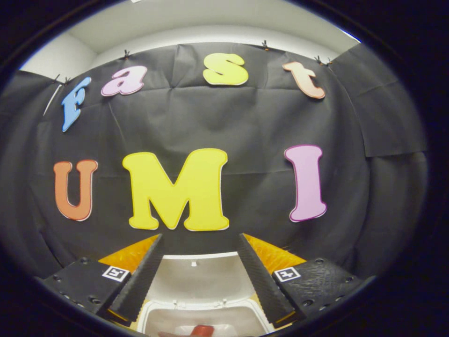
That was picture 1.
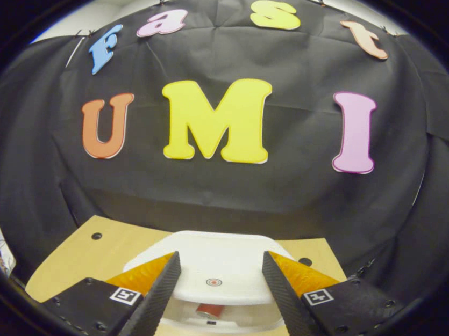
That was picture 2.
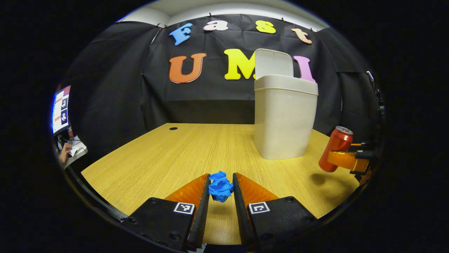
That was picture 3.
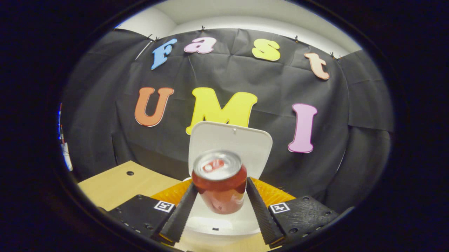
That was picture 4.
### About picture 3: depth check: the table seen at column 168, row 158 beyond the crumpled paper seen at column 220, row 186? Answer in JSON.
{"value": true}

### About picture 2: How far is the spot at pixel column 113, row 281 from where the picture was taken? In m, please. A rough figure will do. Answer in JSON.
{"value_m": 0.07}

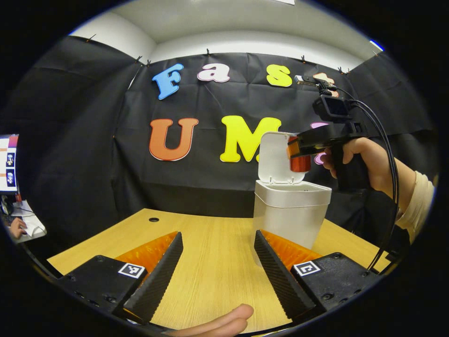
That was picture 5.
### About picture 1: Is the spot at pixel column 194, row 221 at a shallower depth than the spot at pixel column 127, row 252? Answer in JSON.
{"value": false}

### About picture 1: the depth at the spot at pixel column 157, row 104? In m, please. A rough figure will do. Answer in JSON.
{"value_m": 0.47}

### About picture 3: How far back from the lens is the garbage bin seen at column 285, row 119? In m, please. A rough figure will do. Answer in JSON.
{"value_m": 0.26}

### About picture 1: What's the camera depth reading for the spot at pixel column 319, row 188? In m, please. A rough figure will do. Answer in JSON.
{"value_m": 0.48}

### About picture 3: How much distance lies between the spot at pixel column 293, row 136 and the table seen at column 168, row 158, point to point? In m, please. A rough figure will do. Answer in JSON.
{"value_m": 0.38}

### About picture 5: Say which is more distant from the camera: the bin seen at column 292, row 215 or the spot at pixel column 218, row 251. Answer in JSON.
{"value": "spot at pixel column 218, row 251"}

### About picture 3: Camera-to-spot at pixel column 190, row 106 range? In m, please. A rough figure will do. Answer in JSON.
{"value_m": 0.69}

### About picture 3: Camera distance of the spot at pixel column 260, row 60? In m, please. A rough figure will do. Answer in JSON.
{"value_m": 0.36}

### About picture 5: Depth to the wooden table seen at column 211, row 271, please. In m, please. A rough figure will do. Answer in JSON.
{"value_m": 0.31}

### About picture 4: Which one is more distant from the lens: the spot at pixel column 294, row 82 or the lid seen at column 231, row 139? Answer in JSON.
{"value": "spot at pixel column 294, row 82"}

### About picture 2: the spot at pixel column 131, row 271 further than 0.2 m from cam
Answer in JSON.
{"value": false}

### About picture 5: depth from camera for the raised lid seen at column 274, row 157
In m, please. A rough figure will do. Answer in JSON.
{"value_m": 0.47}

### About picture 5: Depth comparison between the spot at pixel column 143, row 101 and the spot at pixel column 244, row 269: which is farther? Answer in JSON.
{"value": "spot at pixel column 143, row 101"}

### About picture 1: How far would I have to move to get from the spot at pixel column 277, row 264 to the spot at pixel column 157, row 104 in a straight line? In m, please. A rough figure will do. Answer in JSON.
{"value_m": 0.59}

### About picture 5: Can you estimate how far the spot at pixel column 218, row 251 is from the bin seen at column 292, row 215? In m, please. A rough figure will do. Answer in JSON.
{"value_m": 0.28}

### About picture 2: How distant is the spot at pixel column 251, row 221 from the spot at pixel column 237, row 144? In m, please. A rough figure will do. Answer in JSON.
{"value_m": 0.31}

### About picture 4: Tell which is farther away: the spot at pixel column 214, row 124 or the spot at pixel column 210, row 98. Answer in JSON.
{"value": "spot at pixel column 210, row 98"}

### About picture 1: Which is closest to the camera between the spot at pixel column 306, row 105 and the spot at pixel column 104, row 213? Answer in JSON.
{"value": "spot at pixel column 104, row 213"}

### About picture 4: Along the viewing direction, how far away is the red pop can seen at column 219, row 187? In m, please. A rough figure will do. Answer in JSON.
{"value_m": 0.10}

